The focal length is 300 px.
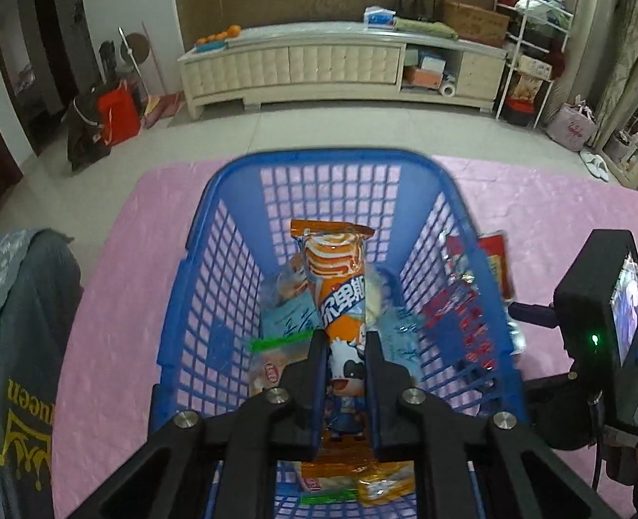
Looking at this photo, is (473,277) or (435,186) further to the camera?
(435,186)

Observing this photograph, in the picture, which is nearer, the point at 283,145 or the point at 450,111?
the point at 283,145

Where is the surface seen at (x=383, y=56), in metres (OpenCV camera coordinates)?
(0.277, -0.943, 1.124)

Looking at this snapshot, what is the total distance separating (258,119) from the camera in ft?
4.22

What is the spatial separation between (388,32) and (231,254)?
135.5 centimetres

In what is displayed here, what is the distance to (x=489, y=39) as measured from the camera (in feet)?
3.31

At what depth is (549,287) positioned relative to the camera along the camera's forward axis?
0.870 feet

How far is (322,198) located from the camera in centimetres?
22.4

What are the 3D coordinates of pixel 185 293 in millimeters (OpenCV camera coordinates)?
(-72, 18, 148)

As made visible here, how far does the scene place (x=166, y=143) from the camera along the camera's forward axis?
1.25 metres

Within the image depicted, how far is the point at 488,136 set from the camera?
3.929 feet

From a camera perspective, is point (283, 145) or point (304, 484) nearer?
point (304, 484)

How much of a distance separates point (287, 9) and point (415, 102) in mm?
875

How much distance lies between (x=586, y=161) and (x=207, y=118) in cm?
212.1

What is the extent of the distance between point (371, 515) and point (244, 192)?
249 mm

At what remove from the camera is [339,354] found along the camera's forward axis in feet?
0.36

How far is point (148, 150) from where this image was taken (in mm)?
1233

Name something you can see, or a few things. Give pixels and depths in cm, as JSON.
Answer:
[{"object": "long cream cabinet", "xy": [319, 65], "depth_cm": 116.9}, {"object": "open blue basket", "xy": [222, 245], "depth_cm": 20.2}, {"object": "orange snack stick packet", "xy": [336, 284], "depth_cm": 12.0}, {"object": "pink mat", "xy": [557, 226], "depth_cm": 31.8}]
